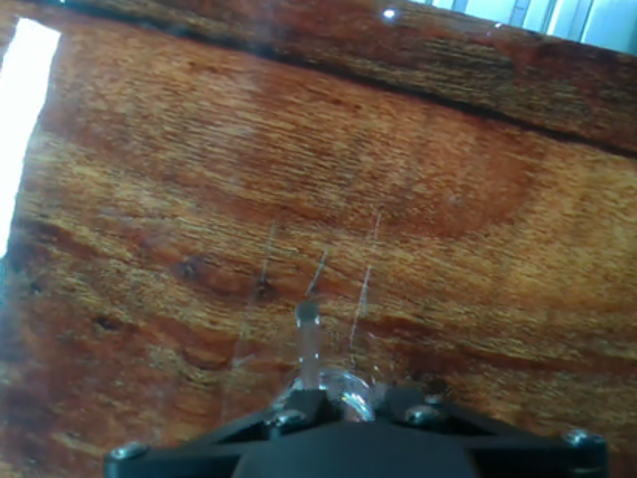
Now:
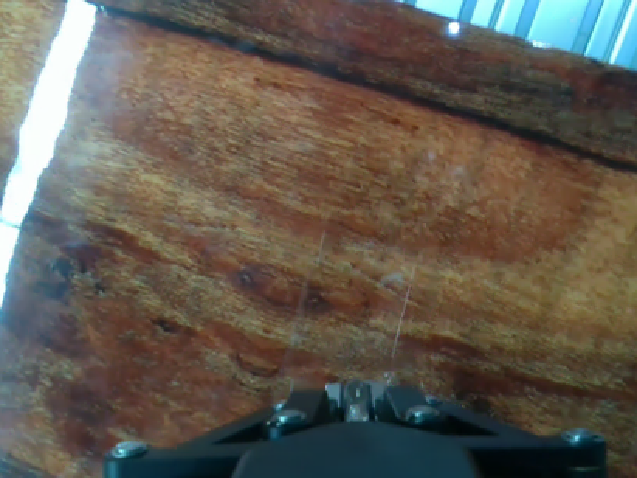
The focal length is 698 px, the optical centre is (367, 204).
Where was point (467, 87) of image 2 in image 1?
[407, 64]
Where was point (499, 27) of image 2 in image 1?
[436, 3]
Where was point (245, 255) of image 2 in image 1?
[187, 245]
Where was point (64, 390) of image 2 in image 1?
[2, 396]
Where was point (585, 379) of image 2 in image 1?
[539, 352]
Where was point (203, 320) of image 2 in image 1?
[146, 315]
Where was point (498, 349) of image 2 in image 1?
[452, 327]
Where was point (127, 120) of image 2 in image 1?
[57, 111]
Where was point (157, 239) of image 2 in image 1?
[93, 234]
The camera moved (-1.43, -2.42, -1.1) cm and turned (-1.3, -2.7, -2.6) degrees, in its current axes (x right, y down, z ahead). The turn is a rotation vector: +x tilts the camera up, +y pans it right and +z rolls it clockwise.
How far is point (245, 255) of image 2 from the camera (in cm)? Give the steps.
Match in image 1: (187, 245)
Lens distortion: small
Without the rotation = (187, 245) rotated by (1.3, 2.7, 2.6) degrees = (221, 221)
Parallax in y = 221 − 255 = -34 px
Pixels from centre = 221 − 204 = 17 px
Depth = (focal length × move down − pixels from centre × move ahead) ÷ parallax = (698 × (-2.42) − 17 × (-1.1)) ÷ (-34) = (-1689.16 − (-18.7)) ÷ (-34) = -1670.46 ÷ (-34) = 49.1 cm
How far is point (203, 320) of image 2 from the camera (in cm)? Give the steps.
Match in image 1: (146, 315)
Lens distortion: small
Without the rotation = (146, 315) rotated by (1.3, 2.7, 2.6) degrees = (178, 288)
Parallax in y = 288 − 320 = -32 px
Pixels from centre = 288 − 204 = 84 px
Depth = (focal length × move down − pixels from centre × move ahead) ÷ parallax = (698 × (-2.42) − 84 × (-1.1)) ÷ (-32) = (-1689.16 − (-92.4)) ÷ (-32) = -1596.76 ÷ (-32) = 49.9 cm
